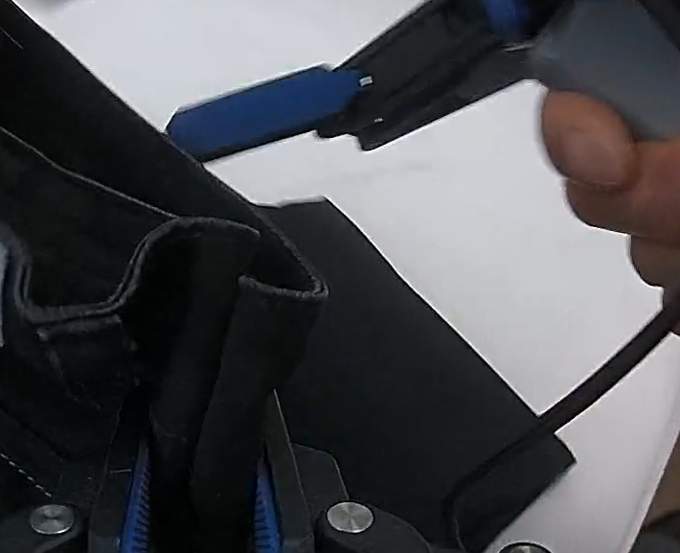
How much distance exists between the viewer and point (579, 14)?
11.2 centimetres

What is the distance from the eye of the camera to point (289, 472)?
9.0 centimetres

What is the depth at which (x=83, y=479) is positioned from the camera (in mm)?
80

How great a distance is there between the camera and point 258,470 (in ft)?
0.309

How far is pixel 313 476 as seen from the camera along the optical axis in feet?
0.300

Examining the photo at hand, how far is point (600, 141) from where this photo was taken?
11.6 cm

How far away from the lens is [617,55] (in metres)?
0.114
